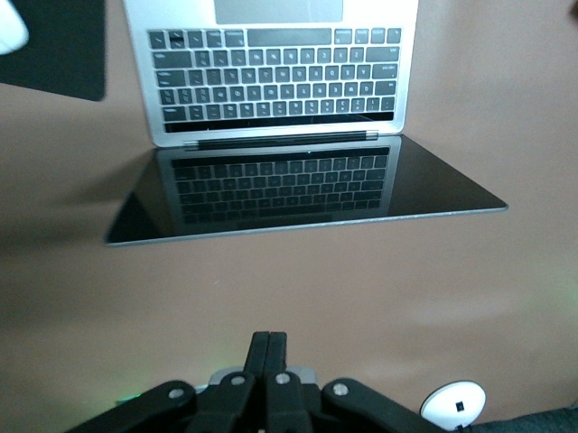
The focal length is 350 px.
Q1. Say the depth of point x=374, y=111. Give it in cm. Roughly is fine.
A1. About 42 cm.

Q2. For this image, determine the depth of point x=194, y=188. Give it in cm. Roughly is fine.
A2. About 31 cm.

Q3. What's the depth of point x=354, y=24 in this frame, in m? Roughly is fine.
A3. About 0.38 m.

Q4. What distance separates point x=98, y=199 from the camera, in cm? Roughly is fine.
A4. About 42 cm.

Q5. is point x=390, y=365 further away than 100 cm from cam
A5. No.

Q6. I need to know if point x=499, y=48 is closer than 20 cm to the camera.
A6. No.

